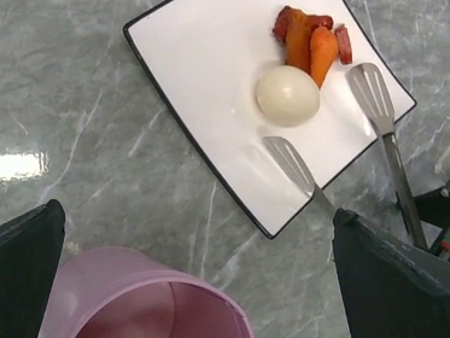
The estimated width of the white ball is 5.0 centimeters.
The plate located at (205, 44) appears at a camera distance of 40.8 centimeters.
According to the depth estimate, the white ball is 40.2 centimeters from the camera.
